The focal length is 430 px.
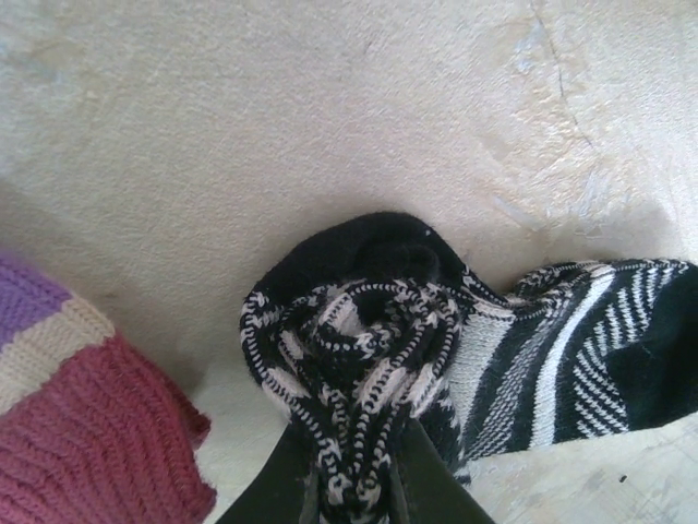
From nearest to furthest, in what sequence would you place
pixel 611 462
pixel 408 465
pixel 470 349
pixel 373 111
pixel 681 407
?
pixel 408 465 → pixel 373 111 → pixel 470 349 → pixel 681 407 → pixel 611 462

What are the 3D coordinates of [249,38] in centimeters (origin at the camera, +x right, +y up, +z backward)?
(-1.6, 3.8, -7.3)

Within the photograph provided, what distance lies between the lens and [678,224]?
160mm

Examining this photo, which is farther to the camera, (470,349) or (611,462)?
(611,462)

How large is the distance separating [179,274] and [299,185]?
0.030 m

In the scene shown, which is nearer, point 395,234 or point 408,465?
point 408,465

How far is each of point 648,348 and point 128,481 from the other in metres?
0.161

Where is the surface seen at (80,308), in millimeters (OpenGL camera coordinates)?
(-44, -8, -71)

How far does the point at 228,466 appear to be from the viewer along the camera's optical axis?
115 mm

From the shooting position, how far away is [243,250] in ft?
0.294

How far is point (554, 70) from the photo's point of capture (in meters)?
0.103

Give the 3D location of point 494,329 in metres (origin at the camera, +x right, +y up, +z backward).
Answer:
(0.039, -0.018, -0.109)

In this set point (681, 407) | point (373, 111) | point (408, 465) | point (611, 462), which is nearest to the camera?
point (408, 465)

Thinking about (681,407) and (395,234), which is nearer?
(395,234)

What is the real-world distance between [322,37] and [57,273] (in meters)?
0.065

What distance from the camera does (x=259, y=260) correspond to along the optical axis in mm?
92

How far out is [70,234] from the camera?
7.4 centimetres

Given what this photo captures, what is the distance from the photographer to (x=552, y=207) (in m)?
0.125

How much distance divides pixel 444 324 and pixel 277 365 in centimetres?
3.3

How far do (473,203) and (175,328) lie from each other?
0.079m

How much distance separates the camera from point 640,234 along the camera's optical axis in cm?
15.2

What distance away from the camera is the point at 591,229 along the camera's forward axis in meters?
0.138
